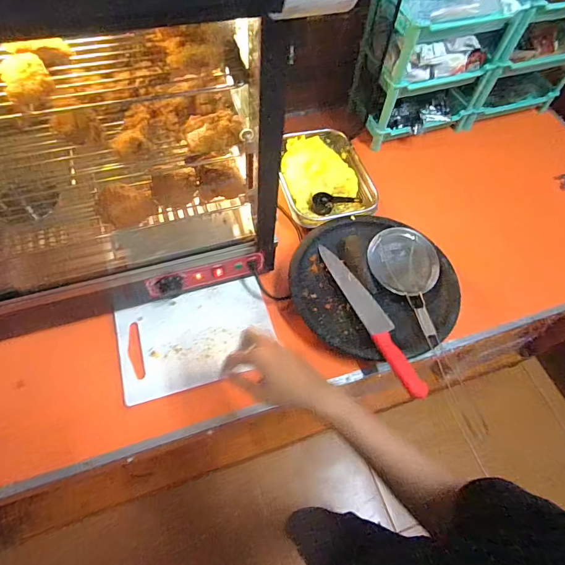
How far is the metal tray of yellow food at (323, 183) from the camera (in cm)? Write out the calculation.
Edge pixels: (312, 130), (312, 228)
Actual size: about 24.8 cm
Apparent size = 228 - 130 = 98 px
Focal length: about 380 px
Depth = focal length * actual size / apparent size = 380 * 24.8 / 98 = 96.2 cm
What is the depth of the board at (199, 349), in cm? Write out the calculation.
Edge pixels: (119, 361), (271, 322)
Actual size: about 31.4 cm
Apparent size = sqrt((271 - 119)^2 + (361 - 322)^2) = 157 px
Depth = focal length * actual size / apparent size = 380 * 31.4 / 157 = 76.0 cm
